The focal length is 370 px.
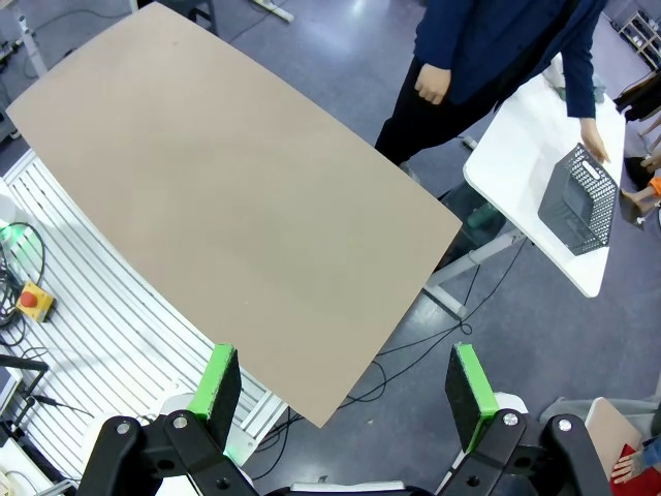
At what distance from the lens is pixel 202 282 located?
72.3cm

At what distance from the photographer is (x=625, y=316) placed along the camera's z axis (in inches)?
83.74

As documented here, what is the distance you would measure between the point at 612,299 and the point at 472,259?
5.486 ft

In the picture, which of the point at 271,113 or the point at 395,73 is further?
the point at 395,73

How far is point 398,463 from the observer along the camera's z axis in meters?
1.534

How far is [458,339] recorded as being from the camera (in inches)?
69.96

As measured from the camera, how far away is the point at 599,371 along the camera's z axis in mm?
1934

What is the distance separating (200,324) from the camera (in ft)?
2.287

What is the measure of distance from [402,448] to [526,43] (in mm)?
1651

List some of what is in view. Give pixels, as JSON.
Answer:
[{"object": "basket", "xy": [578, 202]}]

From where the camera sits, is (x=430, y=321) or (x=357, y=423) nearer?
(x=357, y=423)

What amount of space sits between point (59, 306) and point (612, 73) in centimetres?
544.9

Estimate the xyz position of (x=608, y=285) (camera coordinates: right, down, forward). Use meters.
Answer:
(1.984, 0.211, 2.163)

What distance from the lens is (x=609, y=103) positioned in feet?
4.506

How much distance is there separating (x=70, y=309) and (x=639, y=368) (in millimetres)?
3303

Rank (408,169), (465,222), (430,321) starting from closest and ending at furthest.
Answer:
1. (465,222)
2. (430,321)
3. (408,169)

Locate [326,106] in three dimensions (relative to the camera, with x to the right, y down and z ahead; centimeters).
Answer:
(-2.8, -85.1, 202.6)

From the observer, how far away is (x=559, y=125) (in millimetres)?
1172
